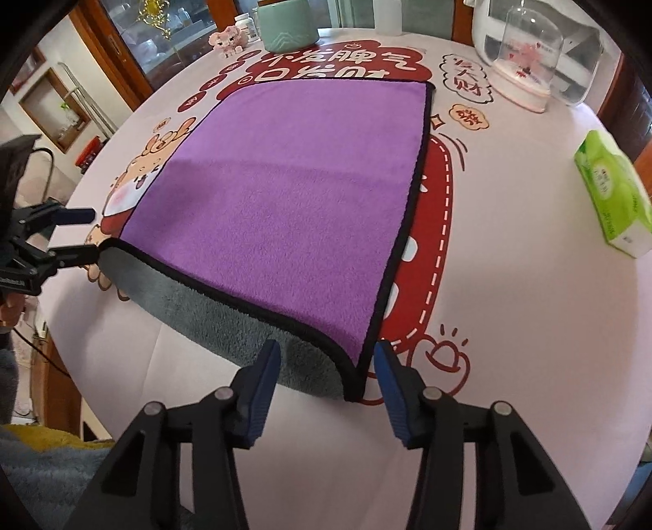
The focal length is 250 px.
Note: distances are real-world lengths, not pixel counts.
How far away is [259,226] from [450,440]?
0.179 m

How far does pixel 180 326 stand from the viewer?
158 mm

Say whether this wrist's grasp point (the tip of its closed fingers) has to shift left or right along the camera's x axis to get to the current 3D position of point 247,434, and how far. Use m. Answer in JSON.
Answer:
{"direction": "left", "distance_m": 0.026}

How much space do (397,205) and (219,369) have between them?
0.175m

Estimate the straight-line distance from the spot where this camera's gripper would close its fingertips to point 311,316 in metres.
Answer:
0.031

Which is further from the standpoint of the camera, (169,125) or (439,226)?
(169,125)

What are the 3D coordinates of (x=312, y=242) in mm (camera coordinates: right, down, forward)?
(-10, -26, 172)

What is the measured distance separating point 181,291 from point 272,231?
8.3 cm

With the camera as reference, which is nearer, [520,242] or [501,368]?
[501,368]

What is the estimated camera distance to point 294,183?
0.193 meters

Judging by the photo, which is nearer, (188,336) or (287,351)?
(287,351)

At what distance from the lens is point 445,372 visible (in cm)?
13.6

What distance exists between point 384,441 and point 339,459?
0.030 m

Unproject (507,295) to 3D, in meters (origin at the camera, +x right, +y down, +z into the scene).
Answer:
(0.129, 0.011, 0.143)

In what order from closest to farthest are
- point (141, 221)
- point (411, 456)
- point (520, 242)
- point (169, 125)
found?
point (411, 456) → point (520, 242) → point (141, 221) → point (169, 125)

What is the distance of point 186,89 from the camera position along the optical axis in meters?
0.351

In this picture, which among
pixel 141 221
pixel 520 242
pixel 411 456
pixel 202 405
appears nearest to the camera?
pixel 202 405

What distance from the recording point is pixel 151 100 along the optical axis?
39.6 cm

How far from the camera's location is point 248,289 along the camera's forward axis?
16.7 cm

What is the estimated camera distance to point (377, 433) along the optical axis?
0.129m

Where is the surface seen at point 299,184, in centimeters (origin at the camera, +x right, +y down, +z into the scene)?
(-2.3, -7.8, 19.2)

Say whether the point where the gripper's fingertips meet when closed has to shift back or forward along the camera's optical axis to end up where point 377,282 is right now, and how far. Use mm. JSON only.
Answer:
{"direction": "forward", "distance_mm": 28}

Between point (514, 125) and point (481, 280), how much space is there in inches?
9.27

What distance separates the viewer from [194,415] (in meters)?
0.067

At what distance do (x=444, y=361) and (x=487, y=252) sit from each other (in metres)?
0.085

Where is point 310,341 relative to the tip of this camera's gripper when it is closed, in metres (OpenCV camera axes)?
(-0.010, -0.003, 0.006)

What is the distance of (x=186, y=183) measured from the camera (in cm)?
21.8
